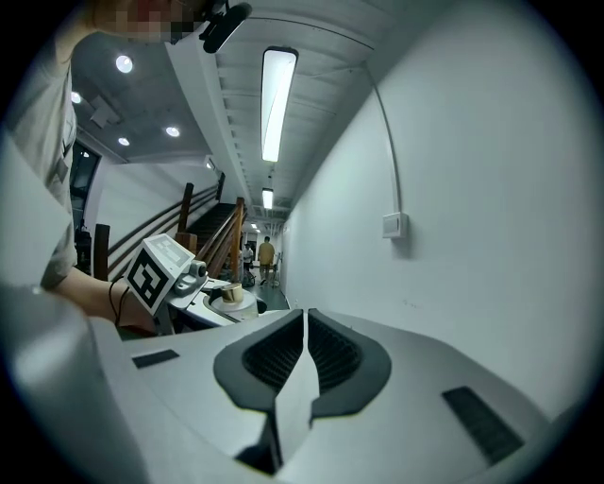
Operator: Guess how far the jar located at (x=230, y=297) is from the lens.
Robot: 0.19m
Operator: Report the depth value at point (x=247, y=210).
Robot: 4.09m
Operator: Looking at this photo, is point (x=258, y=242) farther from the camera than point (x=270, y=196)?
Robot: yes
